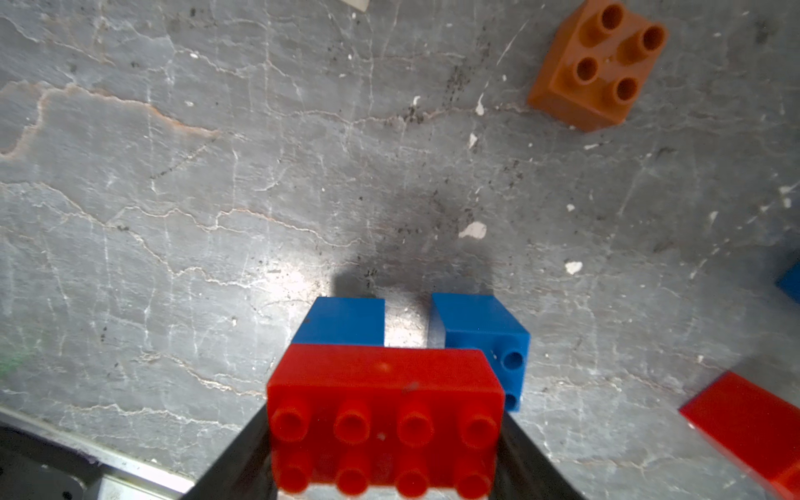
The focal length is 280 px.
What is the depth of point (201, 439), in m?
0.163
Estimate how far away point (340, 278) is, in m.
0.141
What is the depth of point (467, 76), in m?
0.121
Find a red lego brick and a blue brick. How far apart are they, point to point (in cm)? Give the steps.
Red lego brick: at (381, 415), depth ≈ 7.5 cm
Blue brick: at (473, 321), depth ≈ 11.4 cm
Offset in the image plane ≈ 3.9 cm
Depth offset = 11.4 − 7.5 = 3.9 cm
Straight-line distance = √(offset in the image plane² + depth offset²) = √(3.9² + 3.9²) = 5.5 cm
